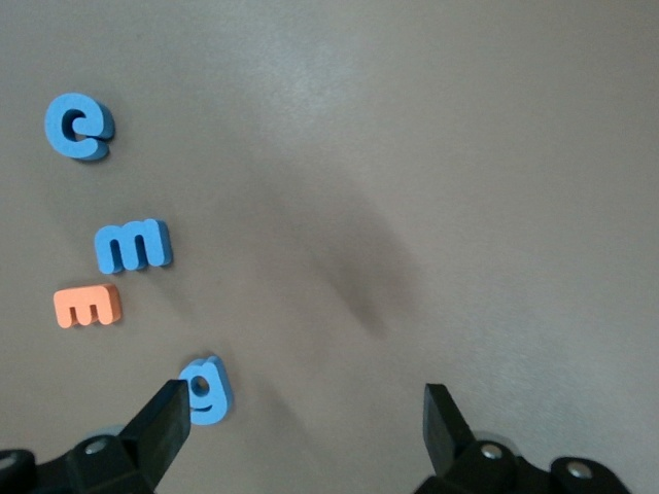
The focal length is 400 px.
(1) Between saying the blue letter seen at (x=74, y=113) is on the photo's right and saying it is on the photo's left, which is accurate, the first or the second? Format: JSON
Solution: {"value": "the second"}
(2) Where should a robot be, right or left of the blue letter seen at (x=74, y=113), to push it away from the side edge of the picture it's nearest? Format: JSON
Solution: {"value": "left"}
